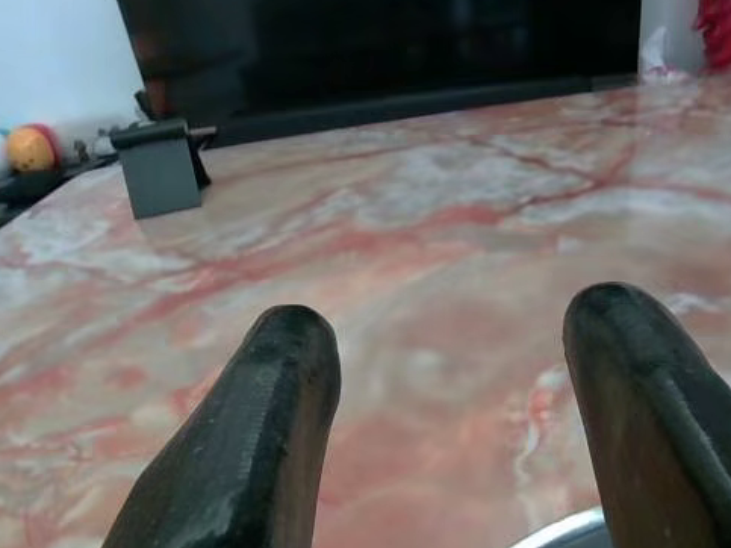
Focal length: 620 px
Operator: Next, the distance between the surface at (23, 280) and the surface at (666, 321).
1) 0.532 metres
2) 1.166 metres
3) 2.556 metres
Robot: 1
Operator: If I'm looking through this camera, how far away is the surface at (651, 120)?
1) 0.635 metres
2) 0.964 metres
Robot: 1
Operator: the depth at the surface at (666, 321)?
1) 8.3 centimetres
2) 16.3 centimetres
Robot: 1
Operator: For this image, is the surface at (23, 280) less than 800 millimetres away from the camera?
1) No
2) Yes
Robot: 2
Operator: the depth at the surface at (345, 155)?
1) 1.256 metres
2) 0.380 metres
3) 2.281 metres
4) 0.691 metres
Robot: 4
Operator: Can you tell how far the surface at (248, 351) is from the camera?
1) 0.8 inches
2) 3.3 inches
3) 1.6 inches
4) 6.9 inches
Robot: 2
